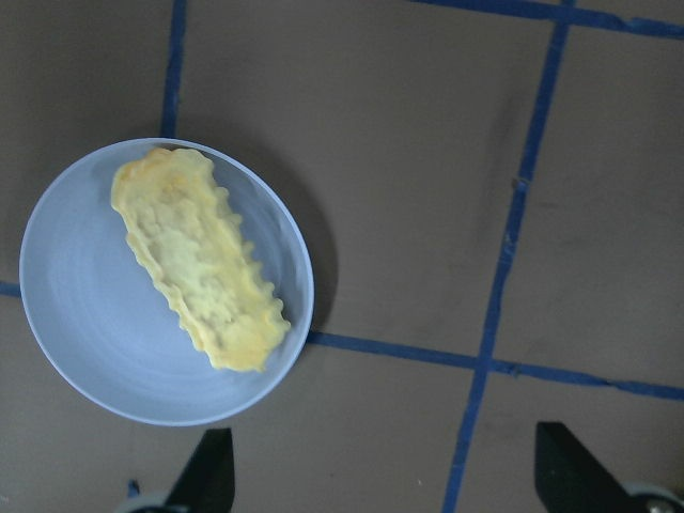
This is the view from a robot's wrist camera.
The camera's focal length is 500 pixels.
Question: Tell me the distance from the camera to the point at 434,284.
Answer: 0.346 m

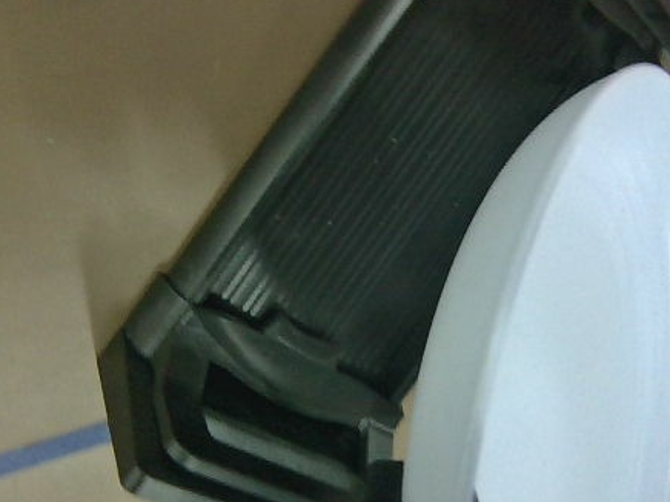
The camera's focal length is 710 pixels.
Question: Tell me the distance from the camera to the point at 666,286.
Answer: 0.224 m

